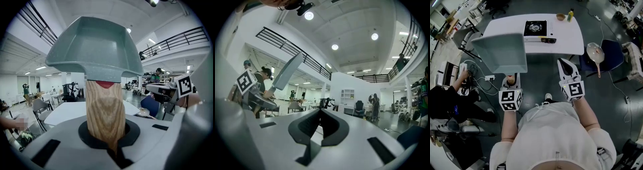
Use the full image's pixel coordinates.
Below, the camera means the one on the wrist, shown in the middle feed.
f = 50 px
the surface at (311,71) depth value - 3.2 m
farther of the surface at (296,72) and the surface at (349,49) - The surface at (349,49)
3D dist the surface at (296,72) to the surface at (346,74) - 4.0 m
the surface at (279,61) camera depth - 2.1 m
range the surface at (351,67) to the surface at (349,49) - 3.2 m
d(the surface at (279,61), the surface at (311,71)) - 2.0 m
